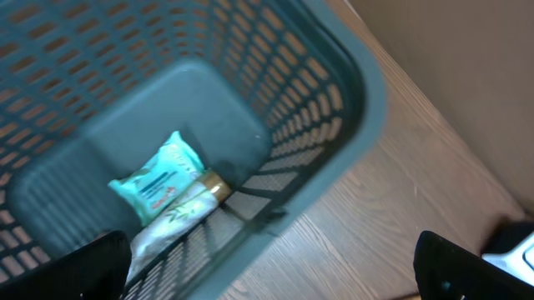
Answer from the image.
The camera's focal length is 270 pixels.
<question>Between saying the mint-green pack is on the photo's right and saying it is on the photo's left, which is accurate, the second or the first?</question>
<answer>The second</answer>
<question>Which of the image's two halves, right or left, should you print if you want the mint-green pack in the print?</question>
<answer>Left</answer>
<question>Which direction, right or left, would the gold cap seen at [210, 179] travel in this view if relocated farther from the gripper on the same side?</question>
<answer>Left</answer>
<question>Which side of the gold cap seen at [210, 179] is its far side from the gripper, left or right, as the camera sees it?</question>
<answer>Left</answer>
